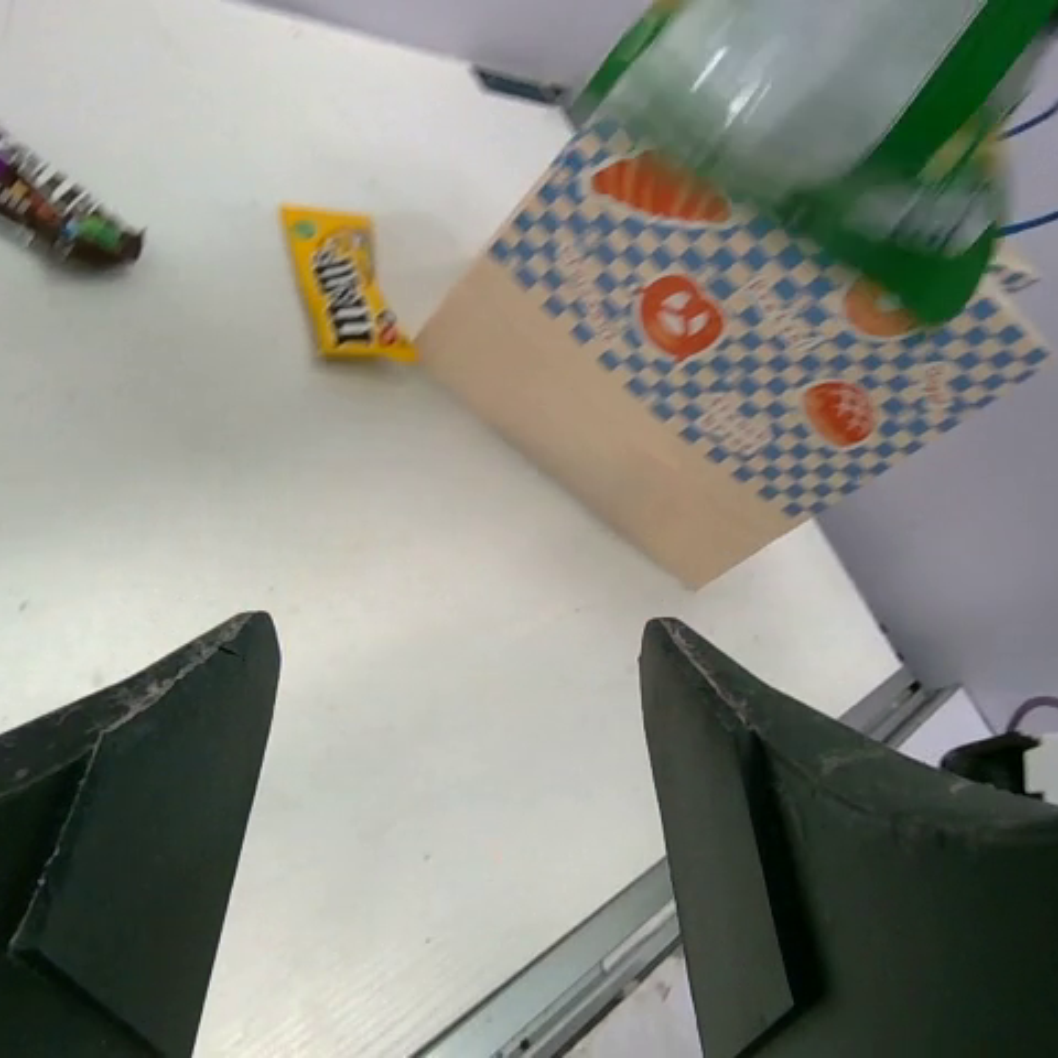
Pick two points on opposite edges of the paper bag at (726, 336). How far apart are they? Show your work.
Actual size: about 27.0 cm
Endpoints: (539, 183), (887, 468)
Apparent size = sqrt((887 - 539)^2 + (468 - 183)^2) = 450 px
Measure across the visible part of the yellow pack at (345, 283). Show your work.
Actual size: about 5.0 cm
Endpoints: (305, 297), (376, 274)
Apparent size = sqrt((376 - 305)^2 + (297 - 274)^2) = 75 px
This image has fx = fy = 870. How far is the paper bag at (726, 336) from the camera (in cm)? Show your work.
Depth = focal length * actual size / apparent size = 870 * 27.0 / 450 = 52.2 cm
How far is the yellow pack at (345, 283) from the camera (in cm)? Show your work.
Depth = focal length * actual size / apparent size = 870 * 5.0 / 75 = 58.0 cm
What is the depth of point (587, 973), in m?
0.446
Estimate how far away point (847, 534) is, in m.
0.853
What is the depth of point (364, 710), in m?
0.443
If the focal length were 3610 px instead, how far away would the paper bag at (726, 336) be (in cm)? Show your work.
Depth = focal length * actual size / apparent size = 3610 * 27.0 / 450 = 216.6 cm
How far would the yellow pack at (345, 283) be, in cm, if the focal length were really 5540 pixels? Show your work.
Depth = focal length * actual size / apparent size = 5540 * 5.0 / 75 = 369.3 cm
